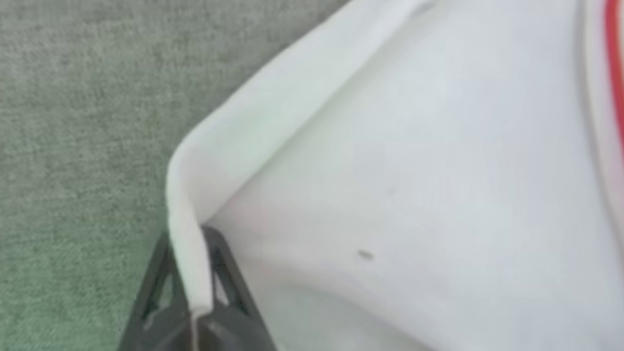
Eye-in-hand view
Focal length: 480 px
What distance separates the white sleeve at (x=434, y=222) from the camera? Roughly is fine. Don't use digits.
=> eleven centimetres
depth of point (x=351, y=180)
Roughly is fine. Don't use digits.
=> ten centimetres
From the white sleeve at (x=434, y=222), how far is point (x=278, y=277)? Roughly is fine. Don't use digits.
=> three centimetres
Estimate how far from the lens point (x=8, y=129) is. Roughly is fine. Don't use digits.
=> ten centimetres
